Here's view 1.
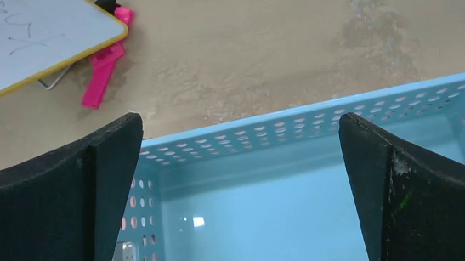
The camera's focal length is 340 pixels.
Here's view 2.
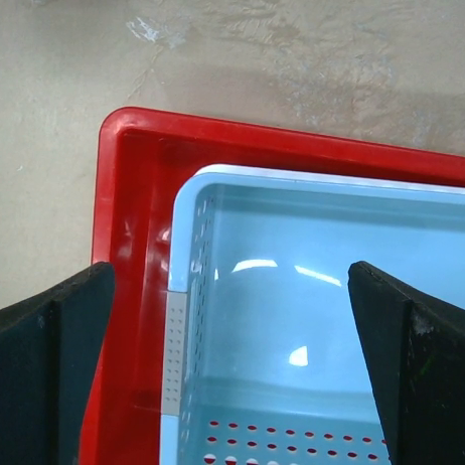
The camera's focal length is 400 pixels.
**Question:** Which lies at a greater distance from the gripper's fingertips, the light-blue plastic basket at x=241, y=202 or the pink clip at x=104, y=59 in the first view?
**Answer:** the pink clip

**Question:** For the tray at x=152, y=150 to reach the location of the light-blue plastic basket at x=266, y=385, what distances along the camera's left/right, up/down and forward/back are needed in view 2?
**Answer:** 0.087 m to the right / 0.185 m down / 0.025 m forward

